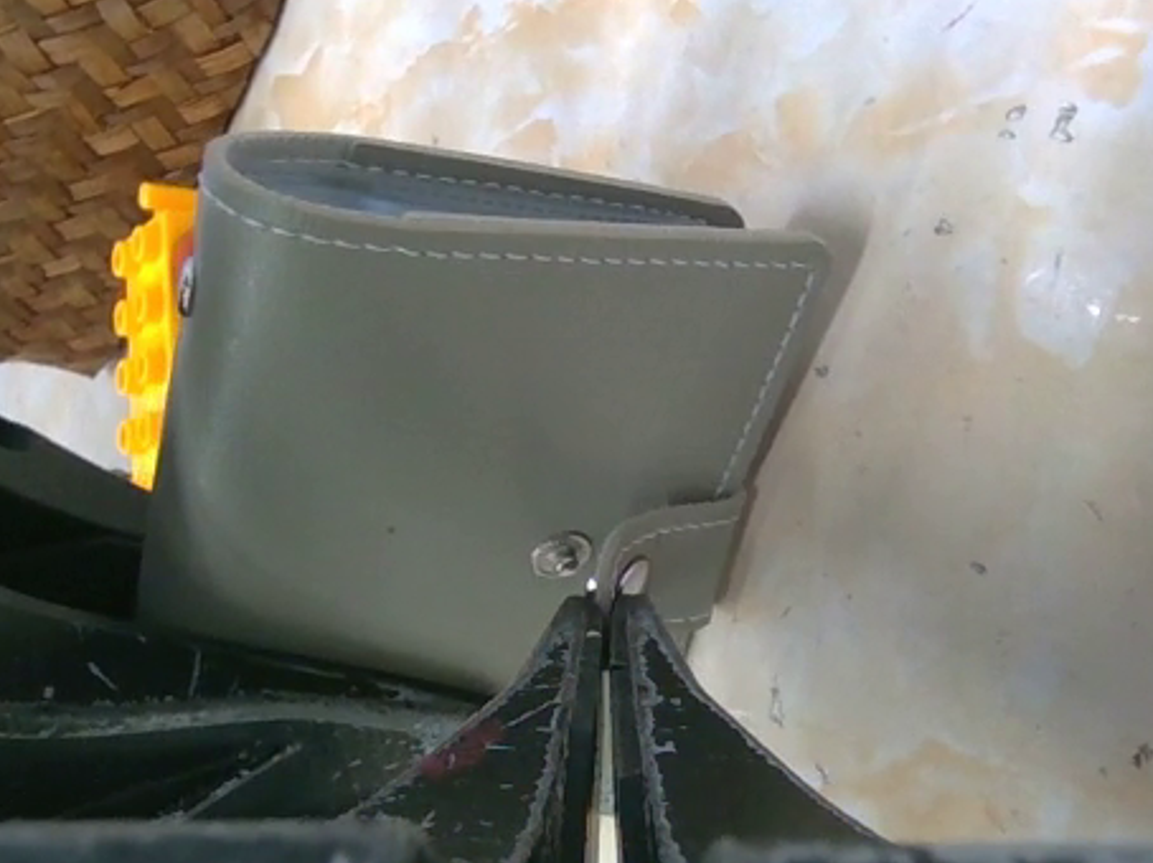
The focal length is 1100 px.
Would you say the grey card holder is wider than 0.2 meters?
no
Along the viewing direction, how far away is the brown woven tray (m)?
0.26 meters
How far apart are the grey card holder @ <493, 343> and the brown woven tray @ <52, 1> in real space, point to point (m)?
0.21 meters
